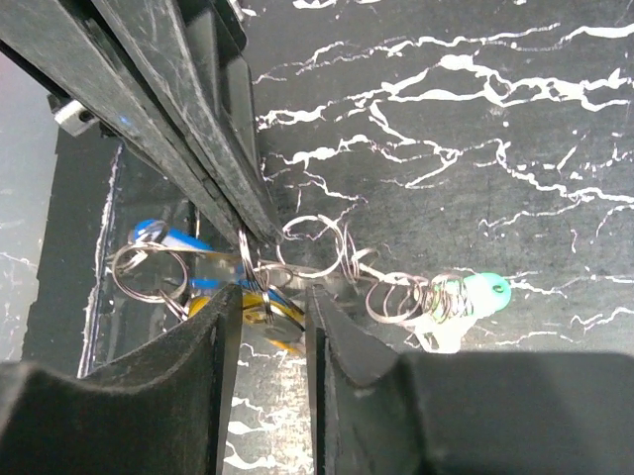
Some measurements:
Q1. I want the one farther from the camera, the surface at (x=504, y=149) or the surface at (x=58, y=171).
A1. the surface at (x=58, y=171)

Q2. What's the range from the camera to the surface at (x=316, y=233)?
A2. 27.8 centimeters

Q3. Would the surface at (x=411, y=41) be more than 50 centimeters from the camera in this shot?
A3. nope

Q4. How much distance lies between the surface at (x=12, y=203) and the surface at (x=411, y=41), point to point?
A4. 33.6 centimeters

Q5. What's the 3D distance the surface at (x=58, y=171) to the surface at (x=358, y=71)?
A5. 24.8 centimeters

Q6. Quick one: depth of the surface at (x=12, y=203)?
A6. 33.4 centimeters

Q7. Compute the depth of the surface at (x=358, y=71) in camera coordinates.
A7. 31.2 centimeters

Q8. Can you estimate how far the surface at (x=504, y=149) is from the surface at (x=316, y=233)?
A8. 12.8 centimeters

